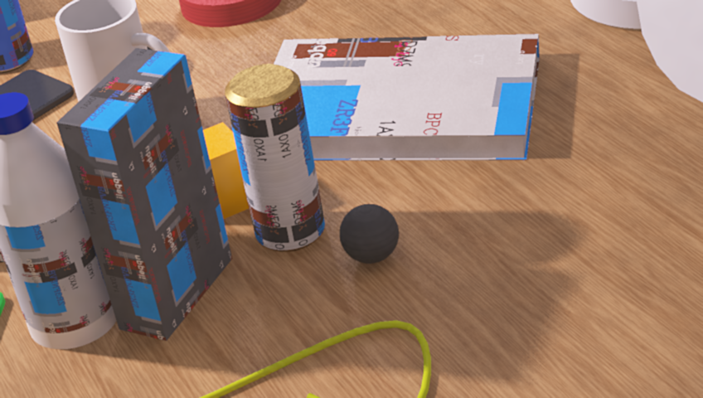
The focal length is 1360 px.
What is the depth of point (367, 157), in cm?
108.7
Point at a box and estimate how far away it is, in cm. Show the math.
Location: (147, 191)
Opposite edges: (116, 67), (176, 328)
Size in pixels = sqrt((176 - 116)**2 + (328 - 67)**2) = 268 px
Actual size ~ 18.7 cm
Depth = focal length * actual size / size in pixels = 1360 * 18.7 / 268 = 94.9 cm
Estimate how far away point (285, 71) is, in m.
0.95
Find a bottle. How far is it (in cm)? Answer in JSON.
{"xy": [47, 235], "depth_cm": 89.2}
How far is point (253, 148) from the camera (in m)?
0.95
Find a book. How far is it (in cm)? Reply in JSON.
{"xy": [417, 96], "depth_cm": 110.9}
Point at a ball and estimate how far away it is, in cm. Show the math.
Location: (369, 233)
Opposite edges: (339, 233), (398, 233)
Size in pixels = 398 - 339 = 59 px
Actual size ~ 4.2 cm
Depth = focal length * actual size / size in pixels = 1360 * 4.2 / 59 = 96.8 cm
